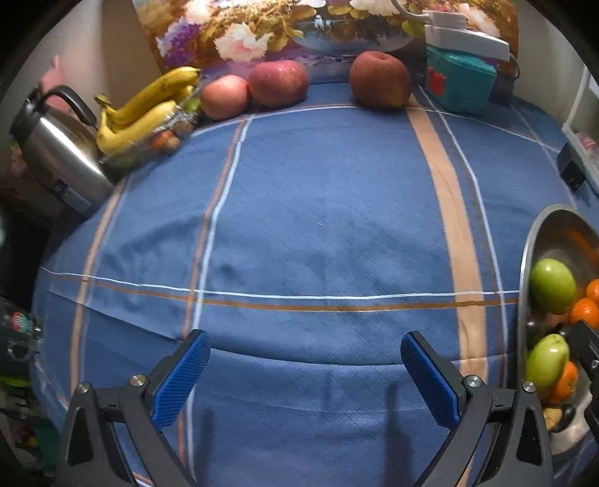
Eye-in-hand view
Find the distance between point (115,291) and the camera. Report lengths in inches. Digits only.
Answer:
7.6
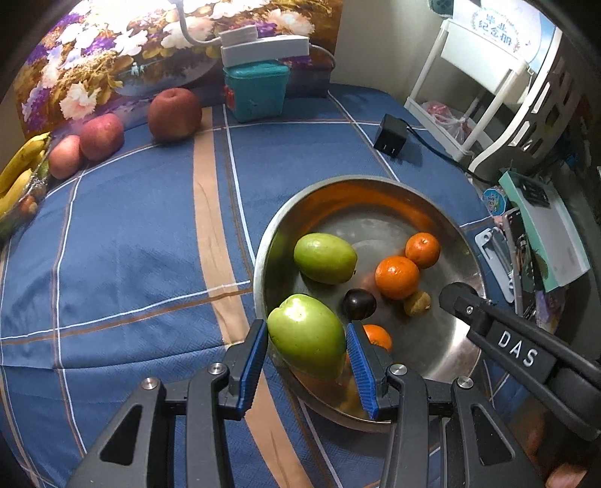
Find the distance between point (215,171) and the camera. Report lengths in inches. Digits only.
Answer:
8.9
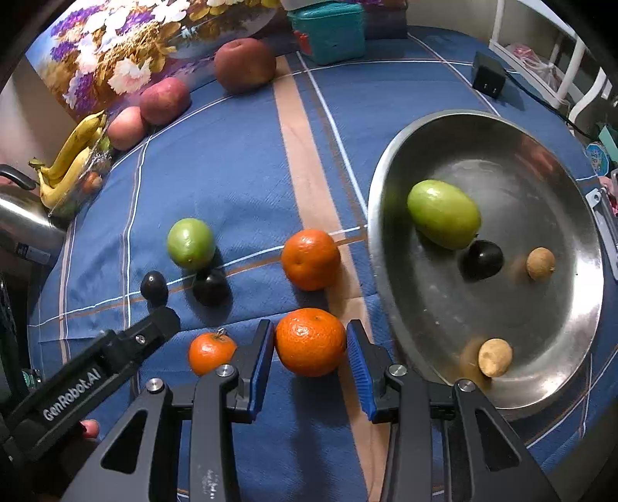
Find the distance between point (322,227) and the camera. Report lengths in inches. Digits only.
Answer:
6.5
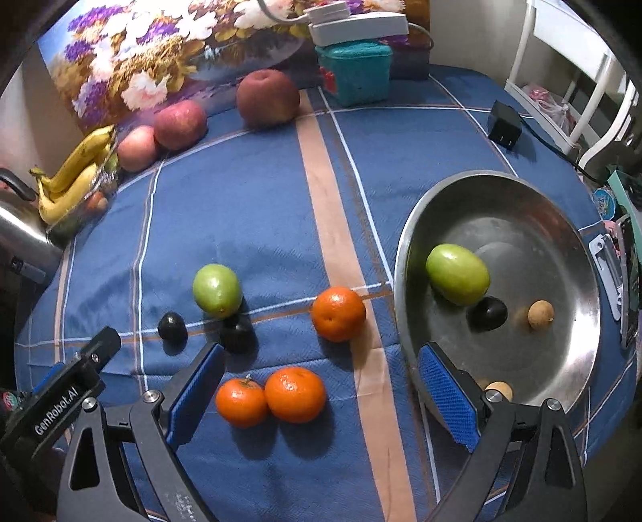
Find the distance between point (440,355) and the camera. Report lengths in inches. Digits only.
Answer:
3.7
